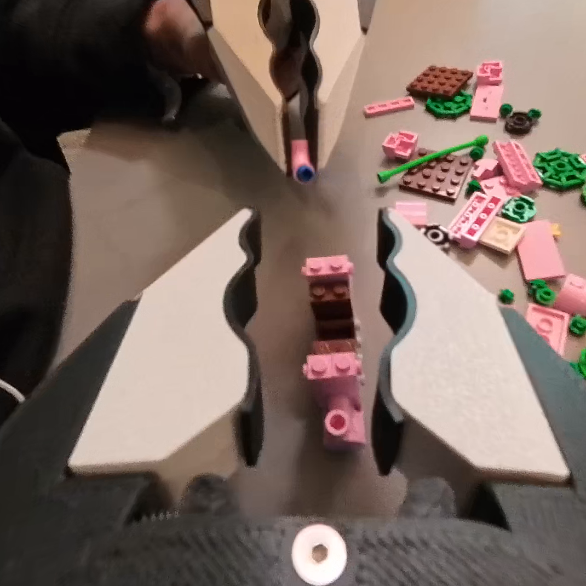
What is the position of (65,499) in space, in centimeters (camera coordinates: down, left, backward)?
(2.7, 3.0, -6.4)

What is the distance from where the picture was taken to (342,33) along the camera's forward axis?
0.558ft

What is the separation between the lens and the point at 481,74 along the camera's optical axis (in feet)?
0.865

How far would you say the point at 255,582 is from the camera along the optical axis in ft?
0.169

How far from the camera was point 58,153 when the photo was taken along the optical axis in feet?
1.152

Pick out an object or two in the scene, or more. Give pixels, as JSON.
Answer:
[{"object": "small pink-and-brown lego assembly", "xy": [331, 338]}]

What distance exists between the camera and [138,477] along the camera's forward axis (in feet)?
0.218

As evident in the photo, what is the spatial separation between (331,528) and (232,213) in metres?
0.216

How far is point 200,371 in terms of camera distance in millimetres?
80

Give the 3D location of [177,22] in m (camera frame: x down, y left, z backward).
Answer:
(-0.170, 0.071, -0.262)

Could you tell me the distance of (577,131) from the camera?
0.236 metres

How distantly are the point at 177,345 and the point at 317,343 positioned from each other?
82mm

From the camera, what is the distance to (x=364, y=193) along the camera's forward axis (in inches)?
9.55
